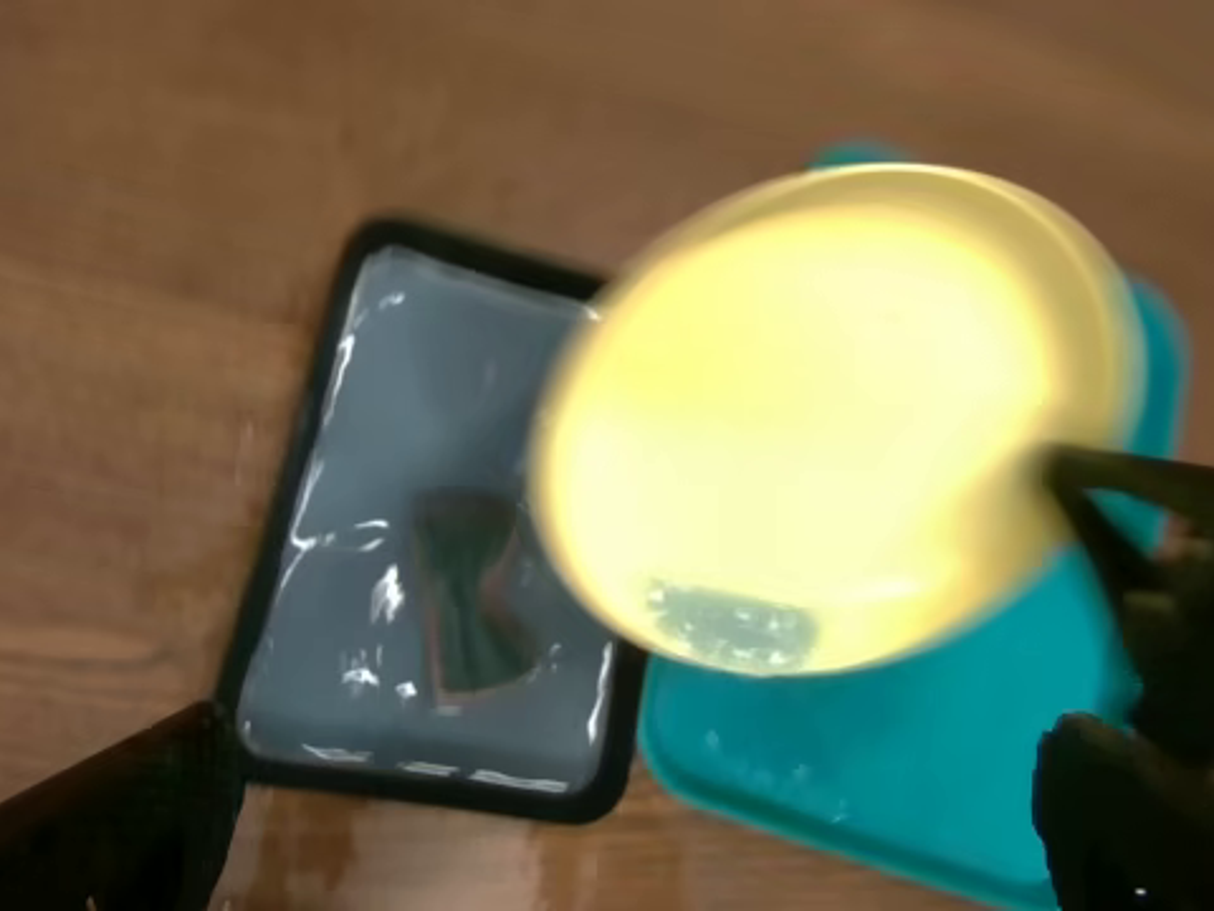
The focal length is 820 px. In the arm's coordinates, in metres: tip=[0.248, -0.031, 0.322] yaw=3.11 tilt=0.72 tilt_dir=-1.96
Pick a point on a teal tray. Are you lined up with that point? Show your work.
Teal tray: pixel (871, 762)
Where the gripper would land if lowered straight down: (438, 660)
Offset right in the image ≈ 0.240 m
Offset up in the image ≈ -0.055 m
Image right, in the arm's axes = (cos(yaw), sin(yaw)) = (cos(3.11), sin(3.11)) = (-1.000, 0.032)
Image up, in the arm's axes = (-sin(yaw), cos(yaw)) = (-0.032, -1.000)
Move = offset right × image right + offset up × image up = 0.240 × (-1.000, 0.032) + (-0.055) × (-0.032, -1.000) = (-0.238, 0.063) m
Goal = tip + move = (0.248, -0.031) + (-0.238, 0.063) = (0.010, 0.032) m
Distance to move = √((-0.238)² + 0.063²) = 0.246 m
Lined up (within 0.02 m)? 0.246 ≥ 0.02, so no
